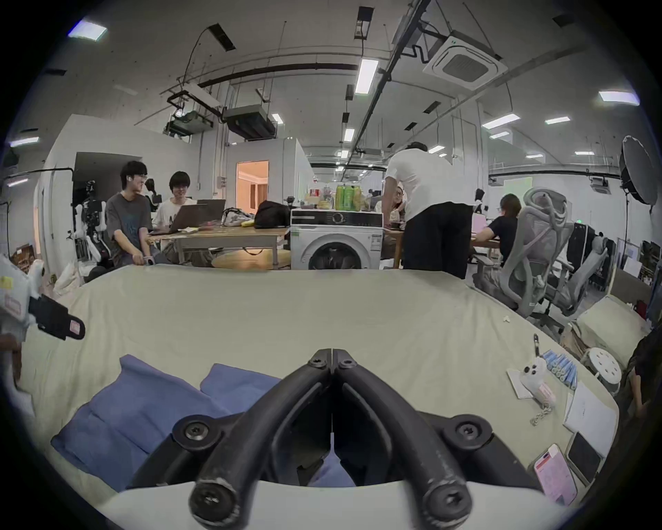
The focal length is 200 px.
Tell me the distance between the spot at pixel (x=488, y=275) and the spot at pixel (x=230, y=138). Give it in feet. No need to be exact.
approx. 24 ft
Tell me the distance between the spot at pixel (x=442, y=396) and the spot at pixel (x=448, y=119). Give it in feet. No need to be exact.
approx. 25 ft
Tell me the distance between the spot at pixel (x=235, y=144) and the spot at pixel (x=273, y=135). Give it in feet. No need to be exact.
approx. 4 ft
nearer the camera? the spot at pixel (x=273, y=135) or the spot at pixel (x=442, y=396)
the spot at pixel (x=442, y=396)
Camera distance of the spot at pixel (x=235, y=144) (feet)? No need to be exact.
approx. 16 ft
